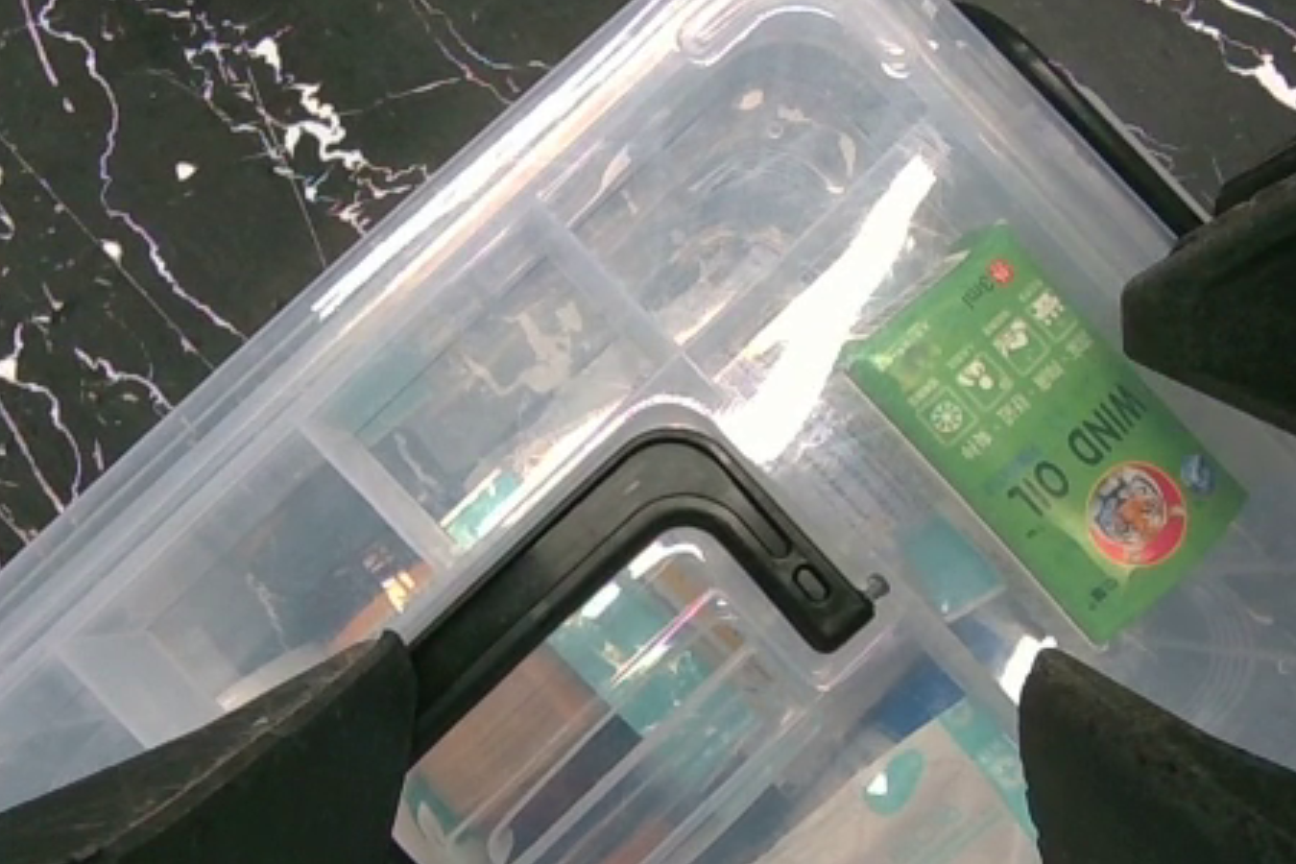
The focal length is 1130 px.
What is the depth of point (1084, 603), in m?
0.162
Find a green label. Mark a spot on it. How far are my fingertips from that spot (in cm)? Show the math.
Where the fingertips would meet: pixel (708, 676), depth: about 14.9 cm
Green label: pixel (989, 372), depth: about 16.1 cm
Forward = object depth - fingertip depth = 16.1 - 14.9 = 1.2 cm
Right of the fingertips: about 4.0 cm
Down from the fingertips: about -4.2 cm
Distance = sqrt(forward^2 + right^2 + down^2) = sqrt(1.2^2 + 4.0^2 + (-4.2)^2) = 5.9 cm
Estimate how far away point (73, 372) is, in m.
0.279
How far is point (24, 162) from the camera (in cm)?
28.1
